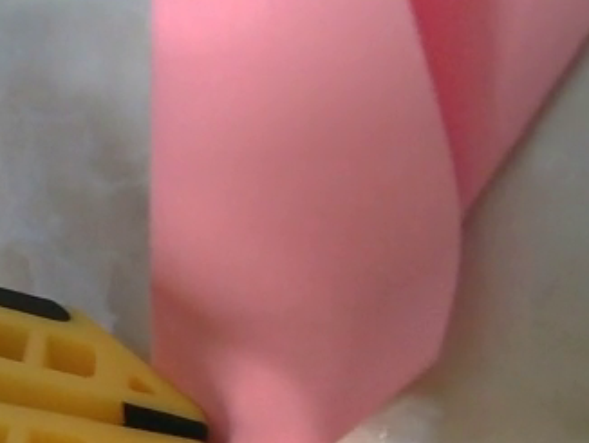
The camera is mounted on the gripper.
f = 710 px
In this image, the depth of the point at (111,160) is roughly 14.2 cm.
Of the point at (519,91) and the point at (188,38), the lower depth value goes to the point at (519,91).
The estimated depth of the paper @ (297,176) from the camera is 10.9 cm.
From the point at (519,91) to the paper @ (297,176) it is 3.4 cm.
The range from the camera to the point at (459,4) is 9.0 cm.
